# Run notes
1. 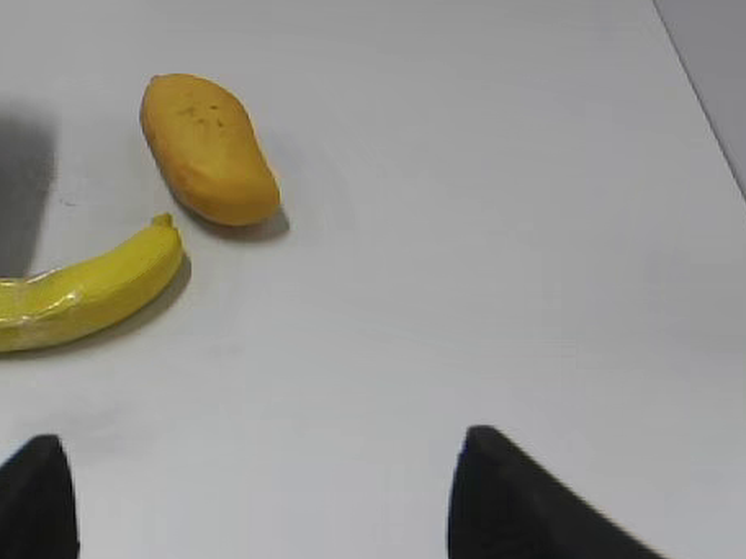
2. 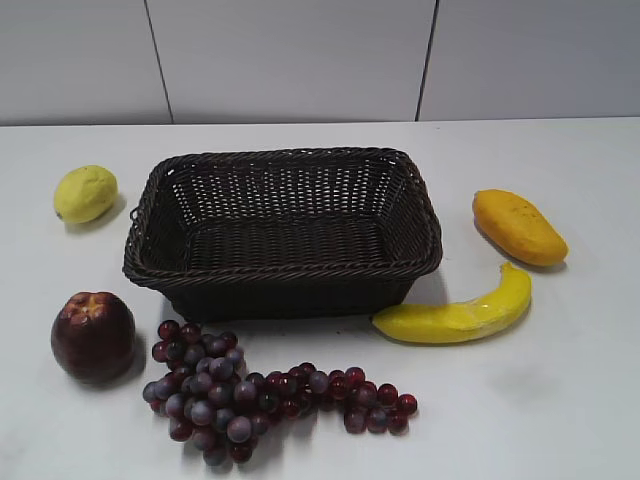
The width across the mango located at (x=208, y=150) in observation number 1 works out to 0.06 m.
